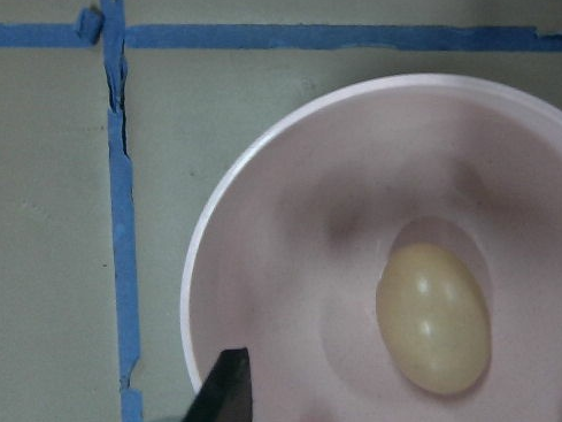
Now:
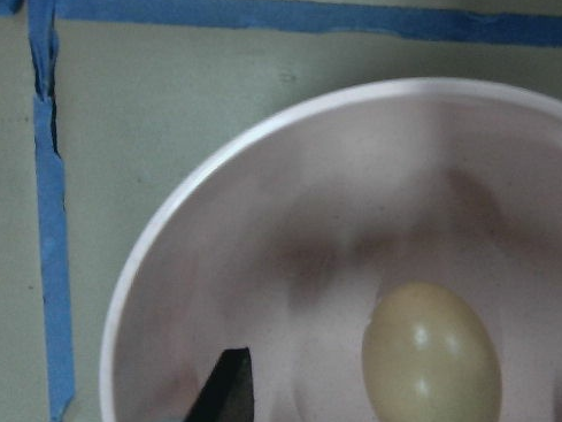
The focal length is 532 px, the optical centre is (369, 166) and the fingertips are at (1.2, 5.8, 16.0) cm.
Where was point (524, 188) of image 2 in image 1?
[501, 163]
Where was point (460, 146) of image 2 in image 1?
[448, 132]
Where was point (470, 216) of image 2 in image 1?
[460, 190]
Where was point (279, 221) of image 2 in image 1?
[306, 200]
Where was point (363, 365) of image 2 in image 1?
[378, 314]
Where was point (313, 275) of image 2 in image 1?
[334, 243]
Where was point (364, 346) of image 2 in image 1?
[378, 298]
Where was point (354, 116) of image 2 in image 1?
[362, 110]
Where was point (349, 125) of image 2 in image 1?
[359, 117]
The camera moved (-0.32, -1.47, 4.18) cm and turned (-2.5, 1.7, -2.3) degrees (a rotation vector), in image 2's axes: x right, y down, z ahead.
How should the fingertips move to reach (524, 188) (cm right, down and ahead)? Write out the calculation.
Same point in image 1: (501, 163)
Lens distortion: small
With the camera's turn undone = (501, 163) rotated by (2.5, -1.7, 2.3) degrees = (485, 145)
Disparity in y = 145 − 188 = -43 px
Pixels from centre = 145 − 166 = -21 px
Depth = (focal length × move down − pixels from centre × move ahead) / disparity = (532 × (-1.47) − (-21) × 4.18) / (-43) = (-782.04 − (-87.78)) / (-43) = -694.26 / (-43) = 16.1 cm
Right of the camera = (x − centre x) × depth / focal length = (524 − 369) × 16.1 / 532 = 4.7 cm
Down from the camera = (y − centre y) × depth / focal length = (188 − 166) × 16.1 / 532 = 0.7 cm
From the fingertips = (right, down, depth) − fingertips = (4.7, 0.7, 16.1) − (1.2, 5.8, 16.0) = (3.5, -5.1, 0.1) cm
Between the fingers? no
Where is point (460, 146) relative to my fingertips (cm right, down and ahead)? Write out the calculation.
Same point in image 1: (448, 132)
Lens distortion: small
With the camera's turn undone = (448, 132) rotated by (2.5, -1.7, 2.3) degrees = (434, 112)
Disparity in y = 112 − 146 = -34 px
Pixels from centre = 112 − 166 = -54 px
Depth = (focal length × move down − pixels from centre × move ahead) / disparity = (532 × (-1.47) − (-54) × 4.18) / (-34) = (-782.04 − (-225.72)) / (-34) = -556.32 / (-34) = 16.4 cm
Right of the camera = (x − centre x) × depth / focal length = (460 − 369) × 16.4 / 532 = 2.8 cm
Down from the camera = (y − centre y) × depth / focal length = (146 − 166) × 16.4 / 532 = -0.6 cm
From the fingertips = (right, down, depth) − fingertips = (2.8, -0.6, 16.4) − (1.2, 5.8, 16.0) = (1.6, -6.4, 0.4) cm
Between the fingers? no
